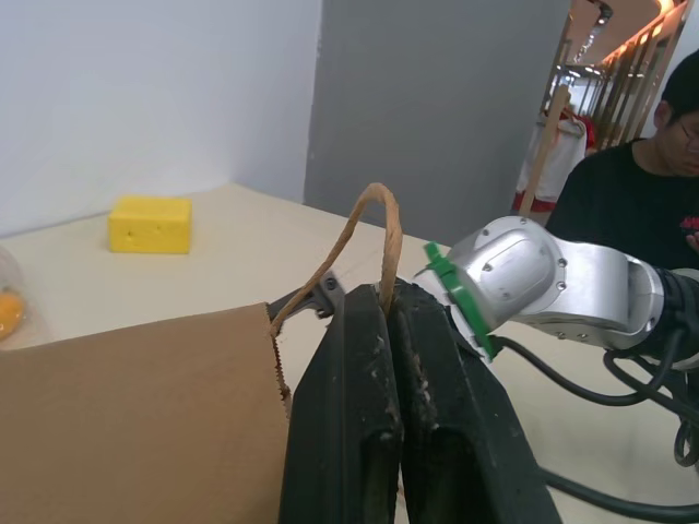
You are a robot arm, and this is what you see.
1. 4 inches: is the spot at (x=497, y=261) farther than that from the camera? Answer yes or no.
Yes
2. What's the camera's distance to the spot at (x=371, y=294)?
Approx. 3.3 inches
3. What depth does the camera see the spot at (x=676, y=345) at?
Approx. 10.0 inches
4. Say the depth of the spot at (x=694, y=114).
Approx. 32.8 inches
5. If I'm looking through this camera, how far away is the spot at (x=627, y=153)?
Approx. 36.4 inches
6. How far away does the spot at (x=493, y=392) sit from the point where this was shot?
Approx. 2.5 inches
